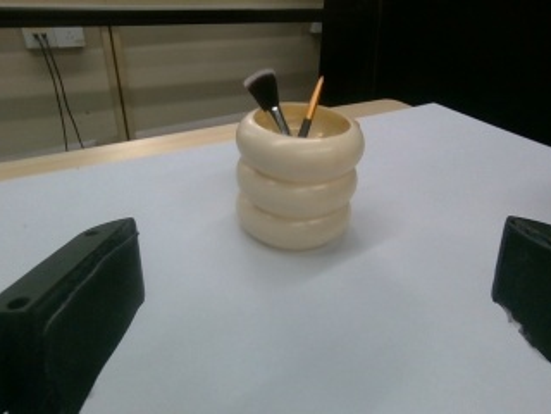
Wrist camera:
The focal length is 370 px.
Input: Let's figure out how wide the cream holder is. (in mm) Leave out the unit.
Output: 95
